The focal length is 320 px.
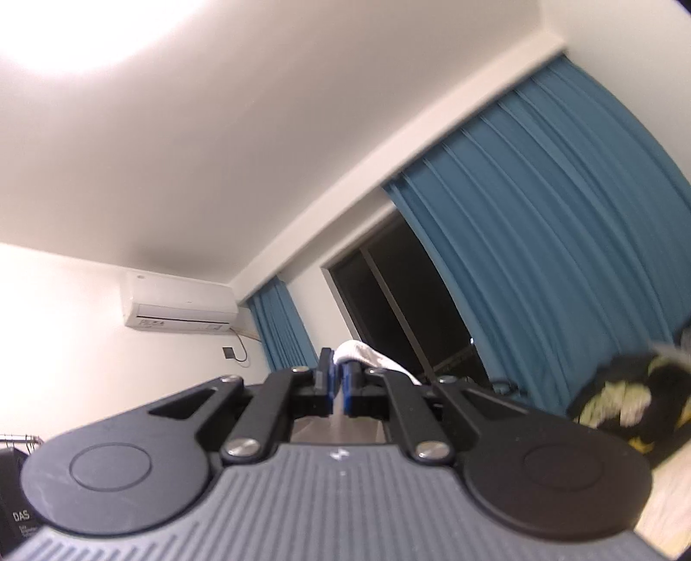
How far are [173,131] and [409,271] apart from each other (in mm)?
1600

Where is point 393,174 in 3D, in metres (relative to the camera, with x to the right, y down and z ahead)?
(0.350, -0.633, 1.903)

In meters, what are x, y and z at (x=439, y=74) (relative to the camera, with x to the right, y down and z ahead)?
(0.594, -1.172, 1.521)

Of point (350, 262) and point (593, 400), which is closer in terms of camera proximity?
point (593, 400)

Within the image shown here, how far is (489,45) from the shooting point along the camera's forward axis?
138.2 centimetres

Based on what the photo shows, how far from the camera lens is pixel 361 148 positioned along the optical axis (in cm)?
185.5

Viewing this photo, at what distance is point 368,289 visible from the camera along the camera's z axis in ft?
7.28

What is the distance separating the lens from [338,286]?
2.35m

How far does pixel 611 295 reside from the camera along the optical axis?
1.21m

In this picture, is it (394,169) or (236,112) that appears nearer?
(236,112)

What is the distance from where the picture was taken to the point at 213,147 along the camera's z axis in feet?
4.71

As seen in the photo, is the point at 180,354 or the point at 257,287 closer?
the point at 180,354

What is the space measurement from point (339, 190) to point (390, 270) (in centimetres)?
61.9

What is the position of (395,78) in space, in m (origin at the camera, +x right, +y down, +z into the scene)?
(0.316, -1.068, 1.474)

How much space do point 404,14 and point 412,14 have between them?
0.05 metres

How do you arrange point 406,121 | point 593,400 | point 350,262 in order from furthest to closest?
1. point 350,262
2. point 406,121
3. point 593,400

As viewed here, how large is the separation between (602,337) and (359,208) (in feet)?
5.55

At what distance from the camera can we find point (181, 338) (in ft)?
6.15

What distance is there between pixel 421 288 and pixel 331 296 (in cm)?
63.1

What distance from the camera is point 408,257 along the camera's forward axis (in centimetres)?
205.9

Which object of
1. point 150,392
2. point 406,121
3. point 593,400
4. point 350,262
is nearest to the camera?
point 593,400

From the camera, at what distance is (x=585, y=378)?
1.25 m

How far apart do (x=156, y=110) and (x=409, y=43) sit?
4.150 ft
